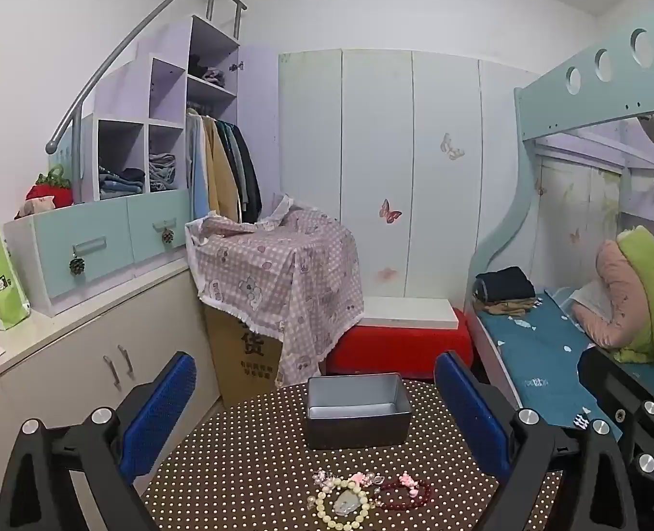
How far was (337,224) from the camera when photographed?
59.39 inches

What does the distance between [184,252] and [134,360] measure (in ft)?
1.783

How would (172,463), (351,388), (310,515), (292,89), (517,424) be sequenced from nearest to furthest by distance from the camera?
(517,424) → (310,515) → (172,463) → (351,388) → (292,89)

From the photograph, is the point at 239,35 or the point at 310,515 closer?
the point at 310,515

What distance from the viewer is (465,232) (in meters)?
1.573

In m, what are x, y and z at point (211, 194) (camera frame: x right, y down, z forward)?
(-0.509, -0.319, 1.232)

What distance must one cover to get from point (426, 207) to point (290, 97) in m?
1.013

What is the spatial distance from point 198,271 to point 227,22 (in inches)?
65.68

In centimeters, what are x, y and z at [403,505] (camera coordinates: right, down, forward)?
(9.5, 28.6, 26.4)

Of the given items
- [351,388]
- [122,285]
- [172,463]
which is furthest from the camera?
[122,285]

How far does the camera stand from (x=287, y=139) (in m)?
1.622

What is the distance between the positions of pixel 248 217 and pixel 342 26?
1.306 m

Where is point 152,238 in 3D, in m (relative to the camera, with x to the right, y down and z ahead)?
(-0.662, -0.106, 0.997)

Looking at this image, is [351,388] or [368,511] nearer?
[368,511]

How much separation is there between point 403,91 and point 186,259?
141.3 centimetres

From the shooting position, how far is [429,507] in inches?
10.18

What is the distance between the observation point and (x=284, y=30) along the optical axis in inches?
56.36

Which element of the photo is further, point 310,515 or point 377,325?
point 377,325

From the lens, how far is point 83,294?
695 mm

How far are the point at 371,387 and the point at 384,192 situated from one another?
1335 mm

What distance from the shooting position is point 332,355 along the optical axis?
152.5 centimetres

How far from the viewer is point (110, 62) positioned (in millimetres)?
651

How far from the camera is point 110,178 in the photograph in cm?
77.5
